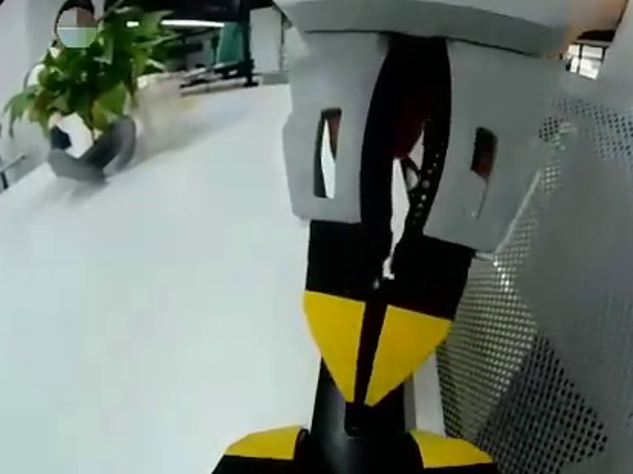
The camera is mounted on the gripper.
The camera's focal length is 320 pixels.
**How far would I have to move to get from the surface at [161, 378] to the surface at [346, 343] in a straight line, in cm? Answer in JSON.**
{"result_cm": 11.1}

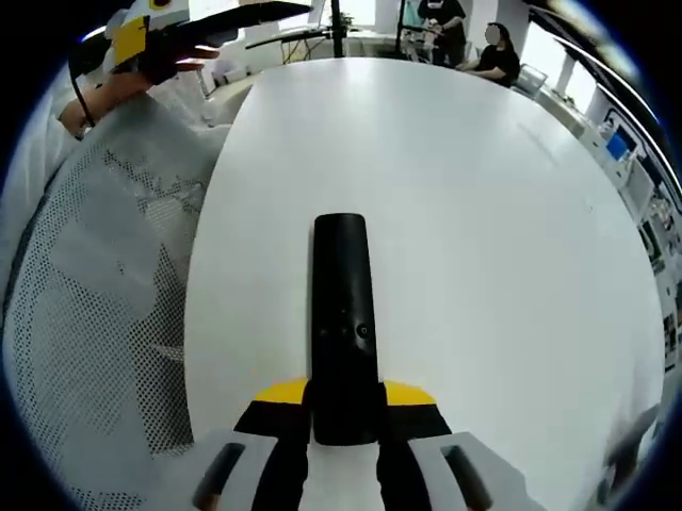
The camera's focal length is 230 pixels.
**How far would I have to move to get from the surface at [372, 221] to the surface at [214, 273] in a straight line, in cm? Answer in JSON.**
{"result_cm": 13.2}

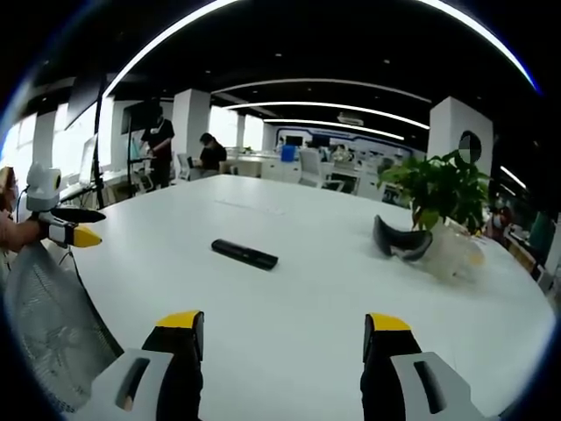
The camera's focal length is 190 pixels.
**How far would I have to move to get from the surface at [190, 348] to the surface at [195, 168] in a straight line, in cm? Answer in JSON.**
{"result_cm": 291.7}

